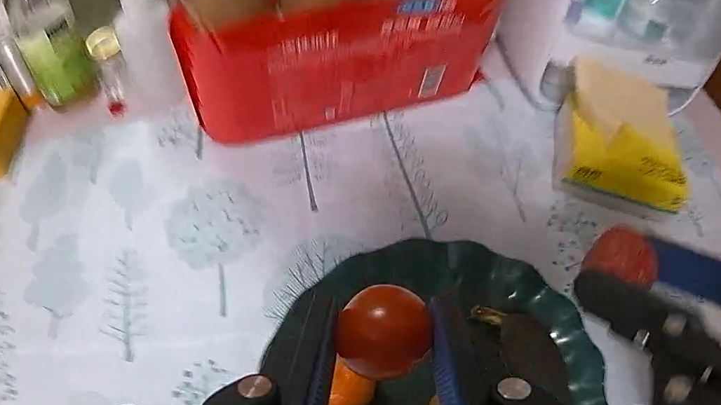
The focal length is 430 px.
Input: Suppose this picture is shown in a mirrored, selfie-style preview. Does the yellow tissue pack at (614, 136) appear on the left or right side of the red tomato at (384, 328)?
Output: left
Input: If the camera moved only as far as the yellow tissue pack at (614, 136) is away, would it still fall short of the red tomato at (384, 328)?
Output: no
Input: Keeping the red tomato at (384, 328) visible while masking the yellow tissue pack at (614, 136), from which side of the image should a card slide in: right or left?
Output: right
